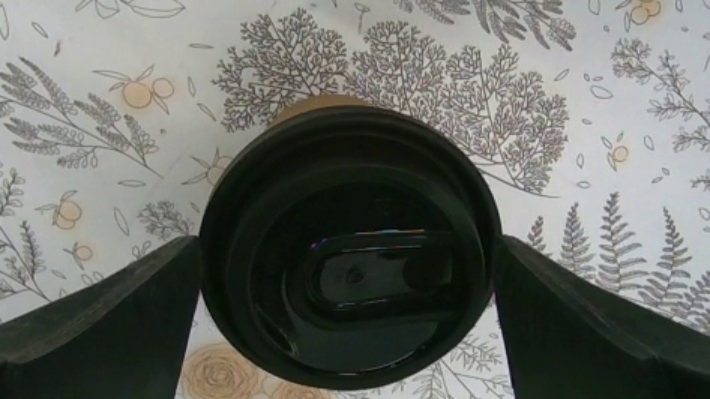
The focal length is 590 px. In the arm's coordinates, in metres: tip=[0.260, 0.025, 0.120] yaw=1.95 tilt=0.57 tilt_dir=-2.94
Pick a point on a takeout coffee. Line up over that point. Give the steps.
Takeout coffee: at (347, 264)
Going straight down, the gripper lands at: (342, 241)
Error right in the picture ~ 0.001 m
Error up in the picture ~ -0.007 m
Picture right, in the arm's axes = (cos(yaw), sin(yaw)) = (cos(1.95), sin(1.95)) = (-0.370, 0.929)
Picture up, in the arm's axes = (-sin(yaw), cos(yaw)) = (-0.929, -0.370)
Move = error right * picture right + error up * picture up = 0.001 * (-0.370, 0.929) + (-0.007) * (-0.929, -0.370) = (0.006, 0.004) m
Target = tip + move = (0.260, 0.025) + (0.006, 0.004) = (0.266, 0.029) m
Length of the move = sqrt(0.006**2 + 0.004**2) = 0.007 m
Already lined up (within 0.02 m)? 0.007 < 0.02, so yes
